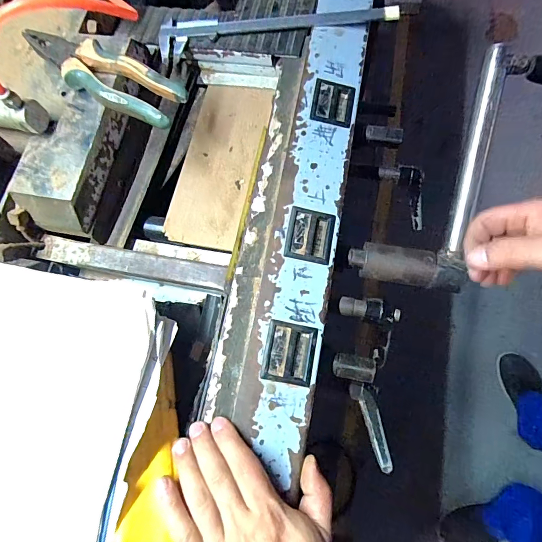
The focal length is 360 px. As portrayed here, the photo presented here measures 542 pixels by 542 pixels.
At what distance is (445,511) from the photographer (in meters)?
1.03

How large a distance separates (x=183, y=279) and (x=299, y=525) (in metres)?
0.25

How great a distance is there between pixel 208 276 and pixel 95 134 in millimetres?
192

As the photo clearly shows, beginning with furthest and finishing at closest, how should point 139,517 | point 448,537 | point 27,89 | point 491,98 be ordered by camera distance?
point 448,537 → point 27,89 → point 491,98 → point 139,517

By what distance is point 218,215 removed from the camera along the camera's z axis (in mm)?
428

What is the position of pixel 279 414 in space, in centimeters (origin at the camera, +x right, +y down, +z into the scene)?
(0.8, 13.3, 33.5)

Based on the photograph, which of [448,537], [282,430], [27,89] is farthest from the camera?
[448,537]

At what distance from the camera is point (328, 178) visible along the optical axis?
15.69 inches

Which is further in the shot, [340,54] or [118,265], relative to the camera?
[340,54]

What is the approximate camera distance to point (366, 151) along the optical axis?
1.649 ft

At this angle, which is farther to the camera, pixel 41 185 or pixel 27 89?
pixel 27 89

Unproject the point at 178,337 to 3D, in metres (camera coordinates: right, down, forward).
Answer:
(-0.097, 0.070, 0.378)

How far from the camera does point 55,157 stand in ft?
1.24

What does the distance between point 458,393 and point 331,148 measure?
1.06 meters

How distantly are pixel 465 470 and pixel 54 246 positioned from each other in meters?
1.22

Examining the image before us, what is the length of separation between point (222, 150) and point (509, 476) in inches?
47.47

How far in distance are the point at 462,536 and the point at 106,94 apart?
1.31 meters

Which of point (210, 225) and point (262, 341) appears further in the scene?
point (210, 225)

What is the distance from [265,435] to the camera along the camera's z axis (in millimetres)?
329

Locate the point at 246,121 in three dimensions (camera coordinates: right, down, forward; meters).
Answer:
(-0.031, -0.192, 0.463)

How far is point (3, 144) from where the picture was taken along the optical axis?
365 mm

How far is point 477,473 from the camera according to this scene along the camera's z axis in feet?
3.47

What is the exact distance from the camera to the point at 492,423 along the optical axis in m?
1.10
